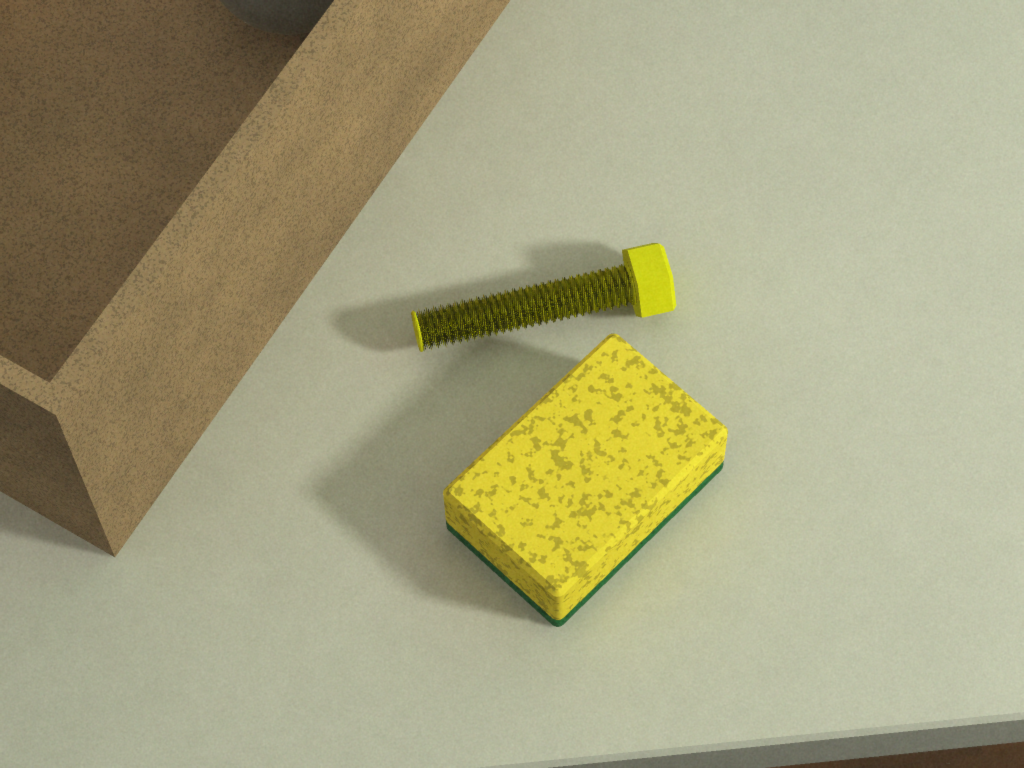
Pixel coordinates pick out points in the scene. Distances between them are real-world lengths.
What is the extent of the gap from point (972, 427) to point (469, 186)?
0.681 feet

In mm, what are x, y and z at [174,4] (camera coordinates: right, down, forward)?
(-132, -148, 1015)

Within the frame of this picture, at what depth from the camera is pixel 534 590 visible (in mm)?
890

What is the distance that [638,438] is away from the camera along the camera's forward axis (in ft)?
2.952

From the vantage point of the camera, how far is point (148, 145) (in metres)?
0.988

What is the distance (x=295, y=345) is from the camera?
37.54 inches

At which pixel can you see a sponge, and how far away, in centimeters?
(585,479), 89.4 centimeters

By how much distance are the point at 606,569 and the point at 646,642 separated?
0.029 metres

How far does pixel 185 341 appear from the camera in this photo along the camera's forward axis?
0.880m

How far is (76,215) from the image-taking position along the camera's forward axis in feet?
3.199

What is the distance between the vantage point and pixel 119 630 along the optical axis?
90.7 cm

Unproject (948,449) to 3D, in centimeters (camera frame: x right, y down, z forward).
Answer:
(15.6, 2.3, 93.2)

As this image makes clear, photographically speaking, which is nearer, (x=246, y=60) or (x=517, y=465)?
(x=517, y=465)

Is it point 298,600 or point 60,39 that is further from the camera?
point 60,39

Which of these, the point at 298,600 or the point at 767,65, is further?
the point at 767,65

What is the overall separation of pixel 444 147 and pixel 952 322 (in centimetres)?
20.2

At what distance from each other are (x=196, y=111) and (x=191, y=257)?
0.159 meters

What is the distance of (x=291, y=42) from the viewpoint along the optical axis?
3.302 ft
